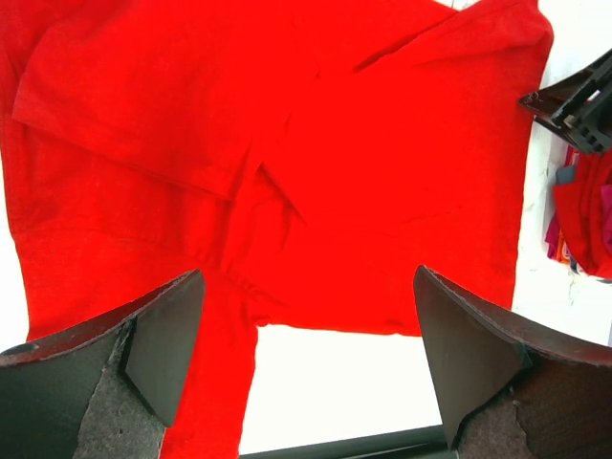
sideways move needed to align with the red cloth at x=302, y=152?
0.6 centimetres to the left
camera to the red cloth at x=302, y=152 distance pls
34.4 centimetres
